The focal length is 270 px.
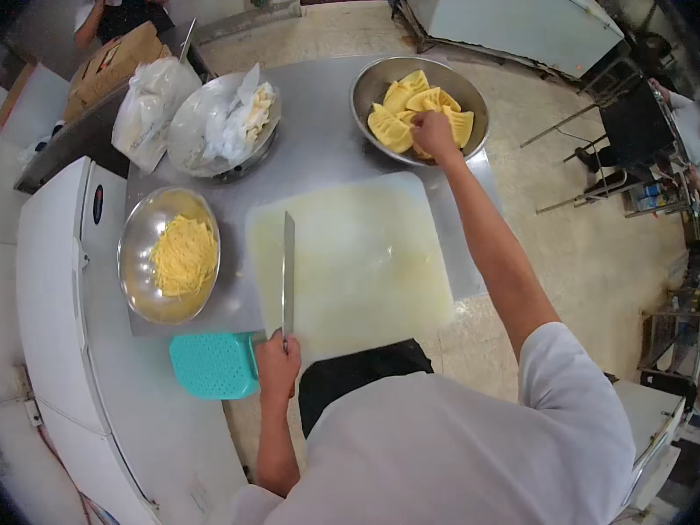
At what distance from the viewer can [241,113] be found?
0.529 m

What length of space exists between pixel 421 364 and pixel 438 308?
0.180 m

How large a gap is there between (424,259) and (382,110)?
354 millimetres

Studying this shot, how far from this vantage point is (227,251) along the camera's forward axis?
1.835 feet

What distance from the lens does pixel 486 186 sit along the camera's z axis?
2.096 feet

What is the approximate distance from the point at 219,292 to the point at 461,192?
54.3cm

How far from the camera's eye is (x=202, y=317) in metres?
0.583

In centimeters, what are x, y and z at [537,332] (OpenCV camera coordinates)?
(19.8, 7.4, 22.6)

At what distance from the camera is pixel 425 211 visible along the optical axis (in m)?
0.536

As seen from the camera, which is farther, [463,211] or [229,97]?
[229,97]

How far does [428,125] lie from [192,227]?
0.530 meters

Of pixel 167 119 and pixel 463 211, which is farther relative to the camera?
pixel 167 119

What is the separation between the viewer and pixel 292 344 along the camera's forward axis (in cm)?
42.3

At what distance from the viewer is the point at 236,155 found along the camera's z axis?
51.7 cm

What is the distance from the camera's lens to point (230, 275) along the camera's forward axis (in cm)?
56.4

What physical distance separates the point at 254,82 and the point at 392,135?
358 mm

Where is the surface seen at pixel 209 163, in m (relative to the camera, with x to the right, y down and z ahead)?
(-0.328, -0.230, 0.535)

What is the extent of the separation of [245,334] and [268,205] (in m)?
0.490

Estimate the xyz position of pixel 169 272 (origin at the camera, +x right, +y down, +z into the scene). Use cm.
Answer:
(-41.8, 2.3, 52.2)

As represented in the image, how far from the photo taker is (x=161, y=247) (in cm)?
51.4
